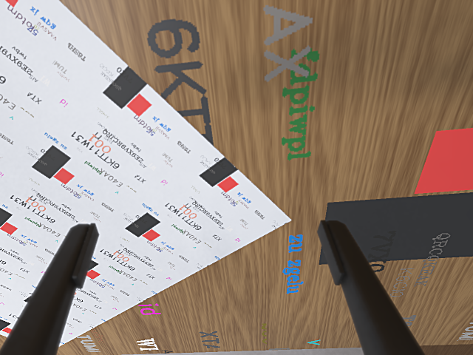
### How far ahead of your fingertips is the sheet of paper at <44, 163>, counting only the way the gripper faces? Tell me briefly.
Still 7.7 cm.

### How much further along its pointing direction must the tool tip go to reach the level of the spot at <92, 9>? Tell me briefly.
7.8 cm along the approach axis.

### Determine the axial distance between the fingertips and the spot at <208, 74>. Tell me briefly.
Still 7.6 cm.

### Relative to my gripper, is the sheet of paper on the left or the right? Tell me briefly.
Left, judging by the image.

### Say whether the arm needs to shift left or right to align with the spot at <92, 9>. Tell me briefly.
I'm going with left.

